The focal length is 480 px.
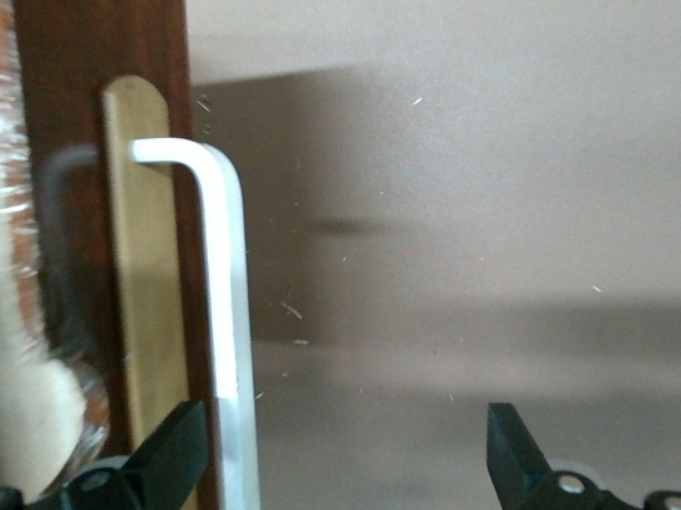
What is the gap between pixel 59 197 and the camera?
0.136m

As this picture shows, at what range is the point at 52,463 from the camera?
5.36 inches

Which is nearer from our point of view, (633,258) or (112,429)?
(112,429)

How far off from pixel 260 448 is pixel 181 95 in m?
0.253

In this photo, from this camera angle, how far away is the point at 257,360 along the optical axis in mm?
332

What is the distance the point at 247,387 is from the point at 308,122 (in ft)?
0.617

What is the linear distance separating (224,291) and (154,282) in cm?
2.8

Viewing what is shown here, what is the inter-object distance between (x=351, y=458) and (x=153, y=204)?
231 mm

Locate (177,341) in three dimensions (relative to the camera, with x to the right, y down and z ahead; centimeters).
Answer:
(-5.7, 3.0, 17.2)

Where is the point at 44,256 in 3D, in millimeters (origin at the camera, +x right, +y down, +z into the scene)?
(-79, 0, 131)

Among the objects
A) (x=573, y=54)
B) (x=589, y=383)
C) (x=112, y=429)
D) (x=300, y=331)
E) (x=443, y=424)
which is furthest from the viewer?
(x=300, y=331)

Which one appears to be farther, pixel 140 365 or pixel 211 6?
pixel 211 6

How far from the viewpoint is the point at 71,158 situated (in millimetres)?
139

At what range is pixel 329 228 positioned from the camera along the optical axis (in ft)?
0.999

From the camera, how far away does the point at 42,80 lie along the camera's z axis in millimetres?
133

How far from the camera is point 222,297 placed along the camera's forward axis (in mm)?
152

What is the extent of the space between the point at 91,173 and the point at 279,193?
171mm

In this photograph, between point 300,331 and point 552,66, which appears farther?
point 300,331

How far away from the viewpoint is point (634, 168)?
249 millimetres

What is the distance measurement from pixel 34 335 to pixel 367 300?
0.653 feet

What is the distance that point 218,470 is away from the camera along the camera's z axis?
17.4 cm

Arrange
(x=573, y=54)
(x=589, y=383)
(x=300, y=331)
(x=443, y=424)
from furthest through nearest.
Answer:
1. (x=300, y=331)
2. (x=443, y=424)
3. (x=589, y=383)
4. (x=573, y=54)

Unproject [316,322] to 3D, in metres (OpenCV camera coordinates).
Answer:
(-0.015, 0.044, 0.316)
